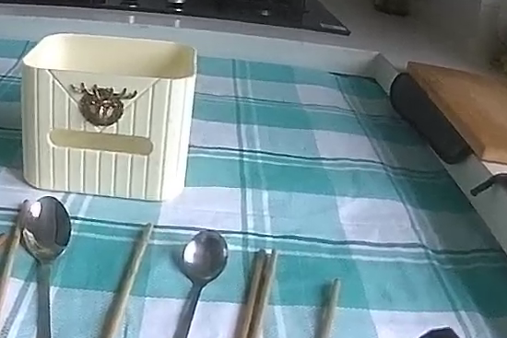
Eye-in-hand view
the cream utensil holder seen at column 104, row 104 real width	15.8 centimetres.
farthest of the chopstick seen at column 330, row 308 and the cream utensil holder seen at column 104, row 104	The cream utensil holder.
